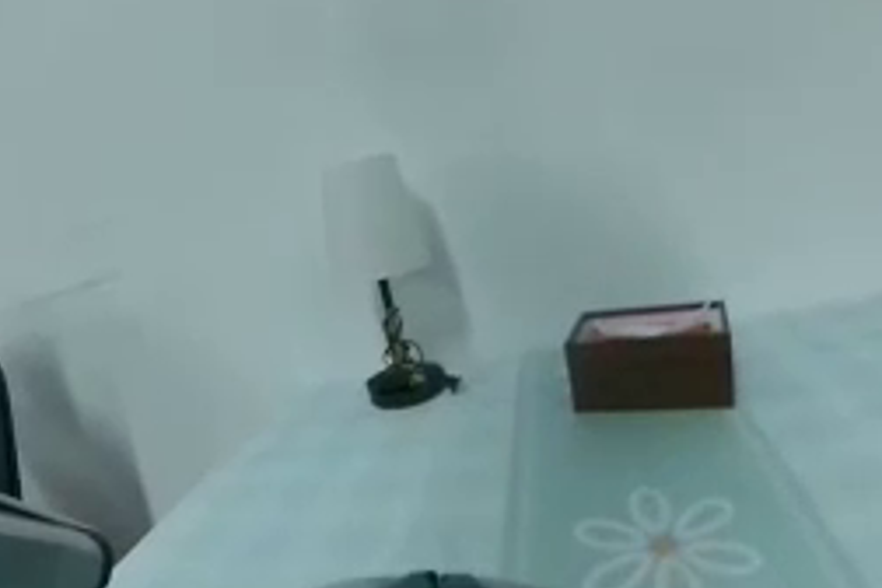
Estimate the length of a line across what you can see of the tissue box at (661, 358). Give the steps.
Actual size: about 19.1 cm
Endpoints: (569, 365), (730, 353)
Size in the image = sqrt((730 - 569)^2 + (365 - 353)^2) = 161 px
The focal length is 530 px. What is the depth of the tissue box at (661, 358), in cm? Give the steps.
Distance = focal length * actual size / size in the image = 530 * 19.1 / 161 = 62.9 cm
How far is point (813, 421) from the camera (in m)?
0.504
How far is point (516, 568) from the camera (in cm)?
42.7
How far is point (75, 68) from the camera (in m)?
0.923
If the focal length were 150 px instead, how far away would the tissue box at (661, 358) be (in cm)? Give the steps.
Distance = focal length * actual size / size in the image = 150 * 19.1 / 161 = 17.8 cm
